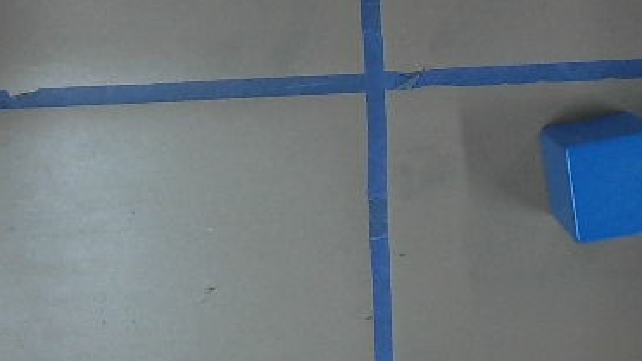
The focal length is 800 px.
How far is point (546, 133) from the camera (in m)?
0.409
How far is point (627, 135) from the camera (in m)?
0.373
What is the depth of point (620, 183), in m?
0.375
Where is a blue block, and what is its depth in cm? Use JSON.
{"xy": [608, 164], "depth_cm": 37.3}
